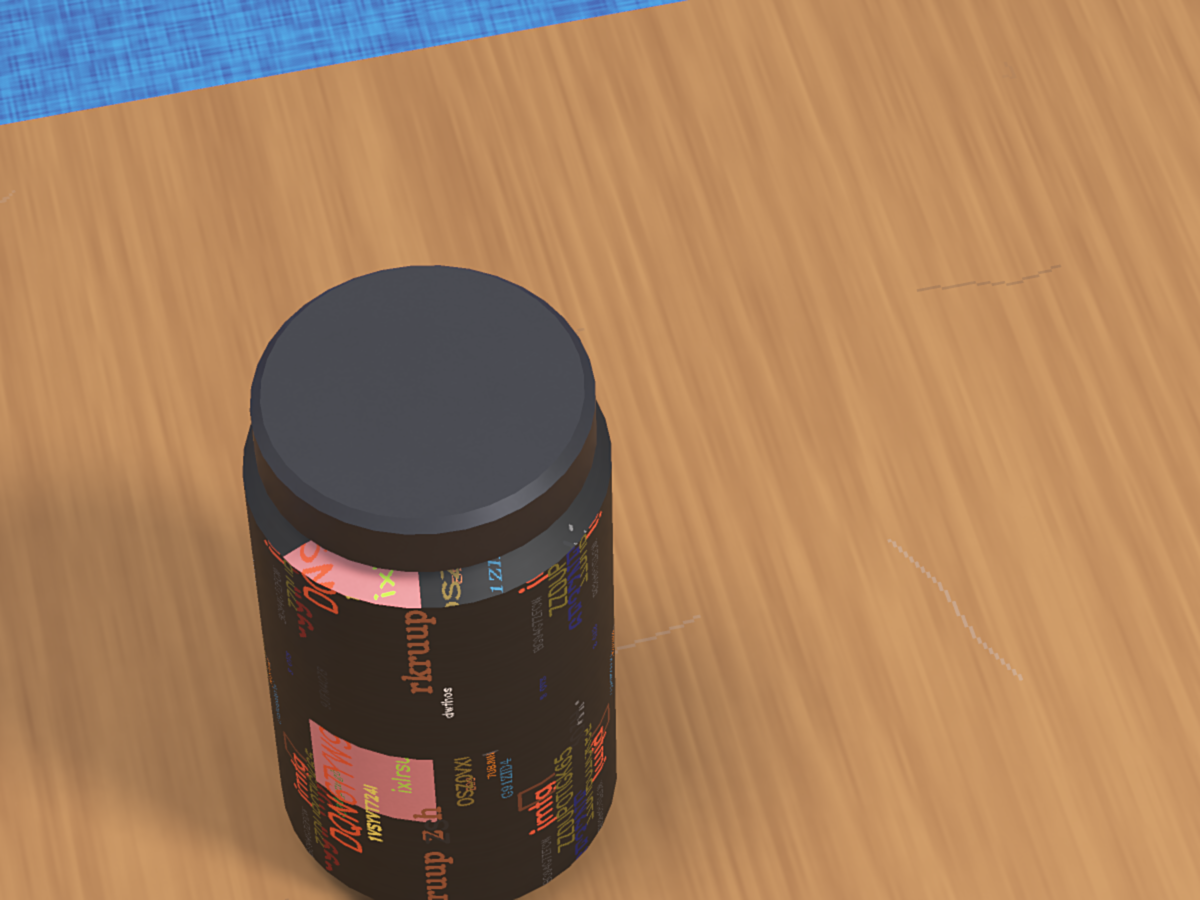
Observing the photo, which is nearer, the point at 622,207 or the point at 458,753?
the point at 458,753

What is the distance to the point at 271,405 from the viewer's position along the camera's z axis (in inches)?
30.31

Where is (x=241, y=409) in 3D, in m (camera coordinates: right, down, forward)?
(-0.077, -0.009, 0.932)

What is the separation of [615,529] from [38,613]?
4.78 inches

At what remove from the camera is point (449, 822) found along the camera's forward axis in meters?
0.821

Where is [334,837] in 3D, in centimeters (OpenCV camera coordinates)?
(-5.1, 7.5, 83.8)

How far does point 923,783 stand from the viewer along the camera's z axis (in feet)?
2.854

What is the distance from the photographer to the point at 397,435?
0.765m

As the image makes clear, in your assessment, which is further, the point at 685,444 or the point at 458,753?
the point at 685,444

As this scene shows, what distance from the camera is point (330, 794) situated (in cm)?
82.6

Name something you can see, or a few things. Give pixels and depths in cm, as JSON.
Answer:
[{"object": "jar", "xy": [435, 583], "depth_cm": 76.6}]

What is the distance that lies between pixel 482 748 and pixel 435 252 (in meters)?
0.185

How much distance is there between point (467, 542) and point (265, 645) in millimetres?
74

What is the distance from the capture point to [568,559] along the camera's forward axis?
0.775m

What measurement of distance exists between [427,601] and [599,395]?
17.4 cm

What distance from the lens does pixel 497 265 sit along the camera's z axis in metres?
0.956

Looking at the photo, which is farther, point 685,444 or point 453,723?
point 685,444

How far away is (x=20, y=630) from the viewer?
896 mm
